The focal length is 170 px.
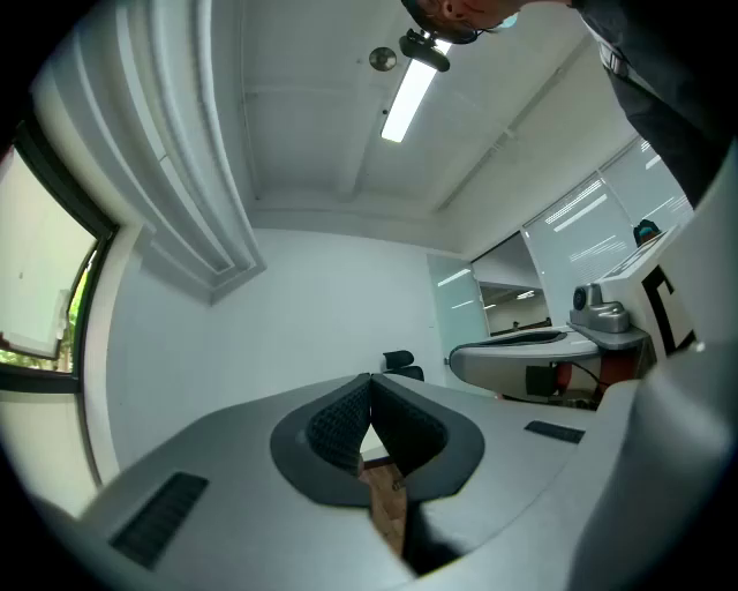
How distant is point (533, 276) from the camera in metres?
2.576

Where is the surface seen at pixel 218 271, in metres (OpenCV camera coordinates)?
(-1.655, -0.218, 1.521)

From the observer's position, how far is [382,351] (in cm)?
182.1

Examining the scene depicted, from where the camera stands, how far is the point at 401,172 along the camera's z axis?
2.397 meters

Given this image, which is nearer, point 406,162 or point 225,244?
point 225,244

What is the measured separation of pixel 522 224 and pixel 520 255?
4.488 ft

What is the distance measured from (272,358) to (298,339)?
301 millimetres

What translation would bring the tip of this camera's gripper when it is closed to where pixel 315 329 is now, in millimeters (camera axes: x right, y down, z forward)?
(-575, 326, 1576)

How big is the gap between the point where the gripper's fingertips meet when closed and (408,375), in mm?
1793

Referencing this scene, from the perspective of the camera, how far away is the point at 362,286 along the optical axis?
79.18 inches

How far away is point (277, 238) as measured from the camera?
1.882m

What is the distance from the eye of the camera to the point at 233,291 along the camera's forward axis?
60.28 inches

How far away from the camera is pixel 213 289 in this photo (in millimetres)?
1451

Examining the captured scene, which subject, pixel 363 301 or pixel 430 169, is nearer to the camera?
pixel 363 301

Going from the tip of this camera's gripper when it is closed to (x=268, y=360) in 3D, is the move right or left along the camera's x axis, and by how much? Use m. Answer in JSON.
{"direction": "left", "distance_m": 0.983}

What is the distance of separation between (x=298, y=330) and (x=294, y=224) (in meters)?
1.468

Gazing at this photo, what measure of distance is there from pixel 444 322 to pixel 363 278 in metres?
1.211

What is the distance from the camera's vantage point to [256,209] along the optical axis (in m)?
2.069

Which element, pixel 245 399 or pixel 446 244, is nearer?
pixel 245 399

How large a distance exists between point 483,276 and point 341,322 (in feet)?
9.077

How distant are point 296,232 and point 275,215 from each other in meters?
0.569

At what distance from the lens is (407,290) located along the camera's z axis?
219.8 cm

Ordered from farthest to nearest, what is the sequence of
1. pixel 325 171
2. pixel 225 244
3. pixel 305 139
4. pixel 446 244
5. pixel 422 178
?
pixel 446 244
pixel 422 178
pixel 325 171
pixel 305 139
pixel 225 244

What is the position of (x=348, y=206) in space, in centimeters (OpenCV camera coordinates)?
(-35.8, -135.0, 256.0)

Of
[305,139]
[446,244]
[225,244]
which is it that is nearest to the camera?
[225,244]

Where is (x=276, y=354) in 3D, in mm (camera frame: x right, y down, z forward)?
(-906, 599, 1480)

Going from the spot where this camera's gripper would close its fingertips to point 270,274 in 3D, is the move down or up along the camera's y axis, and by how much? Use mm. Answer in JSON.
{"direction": "up", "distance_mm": 246}
